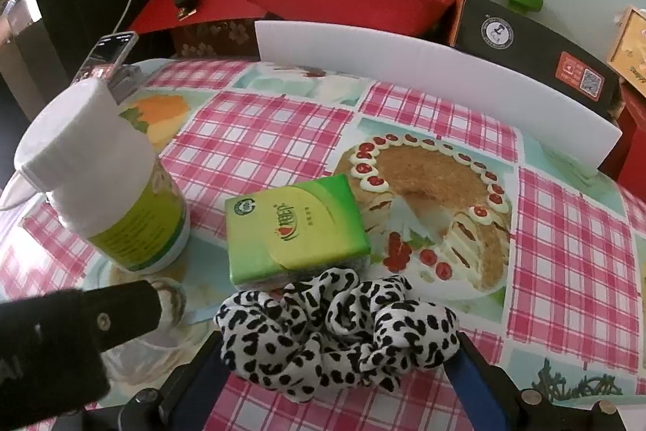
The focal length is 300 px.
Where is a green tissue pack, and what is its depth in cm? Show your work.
Pixel: (294, 230)
Endpoints: (226, 241), (363, 223)
Apparent size = sqrt((363 - 226)^2 + (241 - 223)^2) = 138 px
True size ≈ 6.3 cm
Depth = focal length * true size / apparent size = 300 * 6.3 / 138 = 13.7 cm
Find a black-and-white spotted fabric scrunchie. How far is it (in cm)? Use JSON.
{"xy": [338, 335], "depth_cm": 11.1}
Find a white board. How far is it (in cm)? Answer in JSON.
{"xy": [433, 83], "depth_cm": 24.6}
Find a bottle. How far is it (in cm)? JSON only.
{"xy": [107, 181], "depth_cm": 9.1}
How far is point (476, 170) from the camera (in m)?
0.180
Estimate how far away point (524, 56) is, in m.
0.191
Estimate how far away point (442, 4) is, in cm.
19.3
